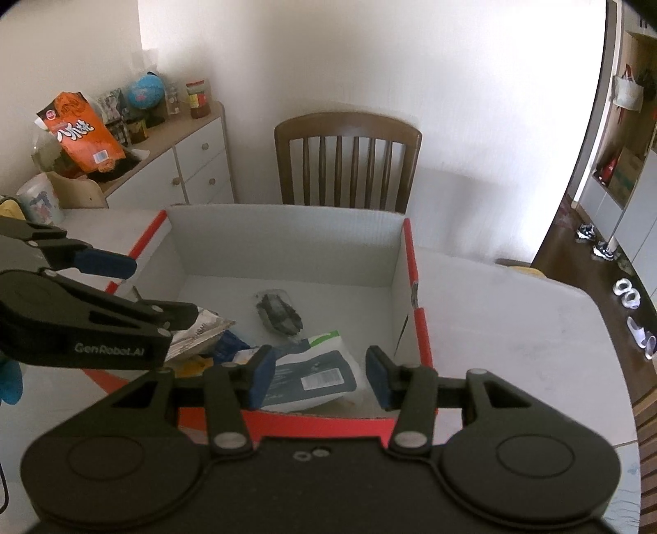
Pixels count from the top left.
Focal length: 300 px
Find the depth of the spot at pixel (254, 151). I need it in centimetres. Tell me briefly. About 105.5 centimetres.
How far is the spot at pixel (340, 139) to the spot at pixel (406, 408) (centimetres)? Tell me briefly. Roughly 98.3 centimetres in a straight line.
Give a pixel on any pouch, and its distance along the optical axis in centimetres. (316, 378), 23.8 centimetres
